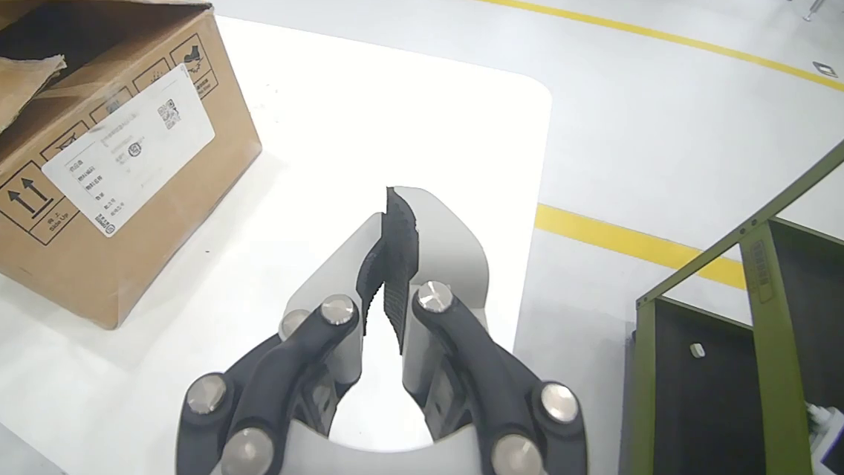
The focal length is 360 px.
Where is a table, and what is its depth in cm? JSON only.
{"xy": [374, 134], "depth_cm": 44.1}
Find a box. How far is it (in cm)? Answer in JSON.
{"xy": [114, 149], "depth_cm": 25.2}
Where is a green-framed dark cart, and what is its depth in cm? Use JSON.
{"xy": [715, 401], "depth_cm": 72.3}
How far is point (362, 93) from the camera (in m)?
0.486
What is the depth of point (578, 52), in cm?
171.1
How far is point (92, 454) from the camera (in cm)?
24.9
